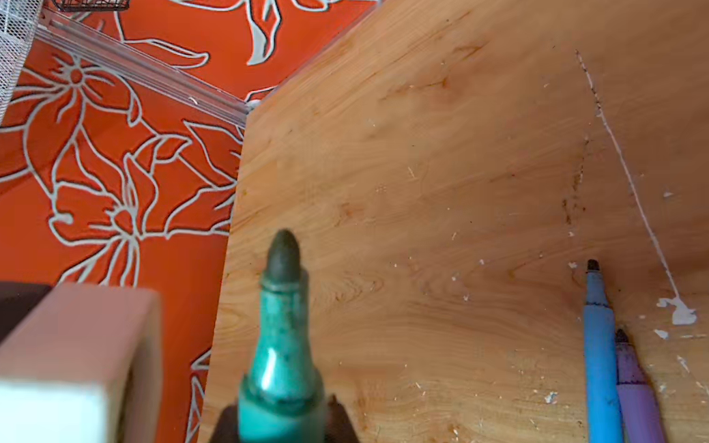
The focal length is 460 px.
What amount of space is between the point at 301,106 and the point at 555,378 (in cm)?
45.4

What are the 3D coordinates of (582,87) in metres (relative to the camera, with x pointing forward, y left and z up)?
(0.336, -0.153, 0.089)

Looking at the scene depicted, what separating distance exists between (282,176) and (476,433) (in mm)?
396

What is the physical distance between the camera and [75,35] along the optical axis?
2.064 ft

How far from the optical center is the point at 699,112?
0.283 meters

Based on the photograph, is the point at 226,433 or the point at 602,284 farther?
the point at 602,284

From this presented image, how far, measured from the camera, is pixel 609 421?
10.78 inches

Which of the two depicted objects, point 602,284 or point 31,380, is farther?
point 602,284

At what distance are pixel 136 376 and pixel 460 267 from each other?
0.318 m

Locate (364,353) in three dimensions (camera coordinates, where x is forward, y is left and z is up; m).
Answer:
(0.432, -0.004, -0.107)

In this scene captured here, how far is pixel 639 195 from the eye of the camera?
0.296m

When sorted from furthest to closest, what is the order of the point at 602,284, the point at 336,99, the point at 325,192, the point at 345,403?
the point at 336,99, the point at 325,192, the point at 345,403, the point at 602,284

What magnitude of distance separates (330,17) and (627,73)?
1.330 ft

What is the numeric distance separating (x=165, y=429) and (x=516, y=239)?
0.550 metres

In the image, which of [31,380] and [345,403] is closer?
[31,380]

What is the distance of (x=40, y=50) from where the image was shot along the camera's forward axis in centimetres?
61.1

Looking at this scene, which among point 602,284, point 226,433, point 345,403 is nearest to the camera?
point 226,433

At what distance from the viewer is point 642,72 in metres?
0.309

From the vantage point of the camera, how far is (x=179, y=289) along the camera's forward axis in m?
0.697

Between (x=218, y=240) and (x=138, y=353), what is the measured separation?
706 mm

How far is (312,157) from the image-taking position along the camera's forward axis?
587mm

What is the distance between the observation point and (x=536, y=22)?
0.376 m

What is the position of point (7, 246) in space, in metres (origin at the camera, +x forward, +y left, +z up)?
(0.546, 0.457, -0.032)
